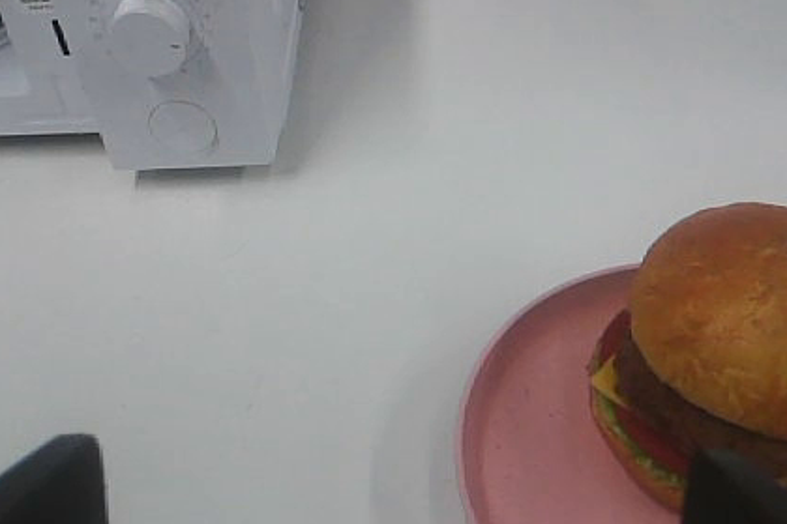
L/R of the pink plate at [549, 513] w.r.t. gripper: right
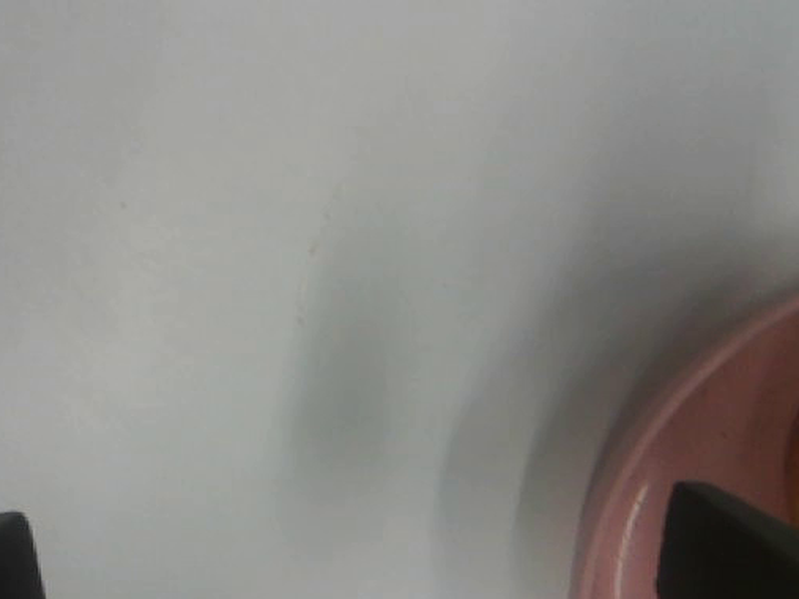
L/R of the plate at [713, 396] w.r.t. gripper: right
